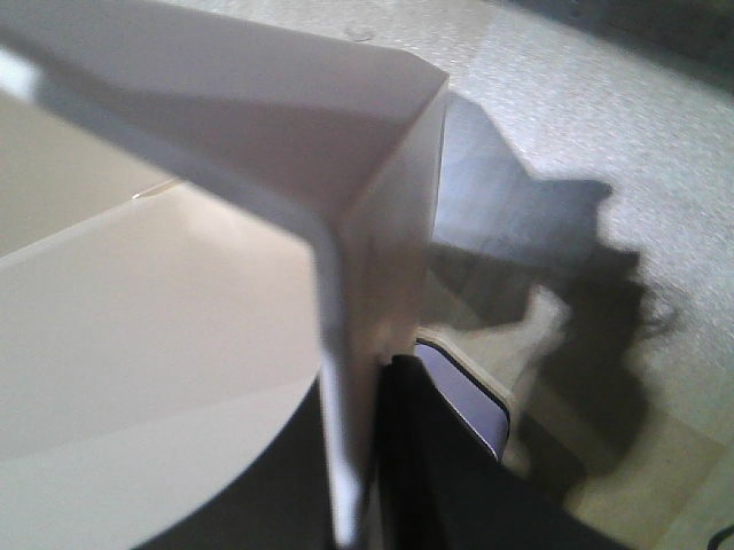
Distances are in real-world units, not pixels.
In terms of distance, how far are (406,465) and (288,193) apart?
0.04 meters

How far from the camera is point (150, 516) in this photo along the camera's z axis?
0.24m

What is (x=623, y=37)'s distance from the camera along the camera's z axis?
630 millimetres

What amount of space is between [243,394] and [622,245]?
528 mm

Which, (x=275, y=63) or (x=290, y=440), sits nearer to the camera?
(x=290, y=440)

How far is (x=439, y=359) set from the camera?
788 millimetres

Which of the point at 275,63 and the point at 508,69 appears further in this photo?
the point at 508,69

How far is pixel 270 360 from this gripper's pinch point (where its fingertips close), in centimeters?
23.0

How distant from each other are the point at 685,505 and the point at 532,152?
474 mm

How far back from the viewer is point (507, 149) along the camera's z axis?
702 mm

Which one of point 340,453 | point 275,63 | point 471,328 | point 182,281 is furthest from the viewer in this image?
point 471,328

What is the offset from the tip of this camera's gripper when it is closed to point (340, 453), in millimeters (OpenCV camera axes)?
(-4, -2, -39)

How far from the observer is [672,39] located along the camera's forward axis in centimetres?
61.5

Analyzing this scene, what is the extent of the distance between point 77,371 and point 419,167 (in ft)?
0.75

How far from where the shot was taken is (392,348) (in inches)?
6.20

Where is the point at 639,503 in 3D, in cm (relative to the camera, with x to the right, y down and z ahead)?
(34.3, 31.1, 72.9)

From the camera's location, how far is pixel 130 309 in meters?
0.36

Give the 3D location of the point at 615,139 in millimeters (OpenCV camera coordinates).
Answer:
(282, -137, 655)

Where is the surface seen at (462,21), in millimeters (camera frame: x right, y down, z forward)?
(113, -284, 683)

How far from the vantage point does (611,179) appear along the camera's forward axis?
66.6cm

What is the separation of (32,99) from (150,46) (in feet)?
0.16

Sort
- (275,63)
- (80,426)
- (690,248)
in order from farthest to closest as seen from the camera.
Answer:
(690,248), (80,426), (275,63)

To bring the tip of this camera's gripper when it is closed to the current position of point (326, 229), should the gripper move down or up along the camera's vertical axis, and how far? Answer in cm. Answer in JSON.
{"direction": "up", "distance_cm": 3.4}

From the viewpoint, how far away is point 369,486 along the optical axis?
115mm

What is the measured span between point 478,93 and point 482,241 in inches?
7.22

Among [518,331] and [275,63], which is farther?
[518,331]

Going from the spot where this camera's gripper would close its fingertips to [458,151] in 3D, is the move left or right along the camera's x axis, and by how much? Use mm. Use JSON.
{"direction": "right", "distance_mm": 114}
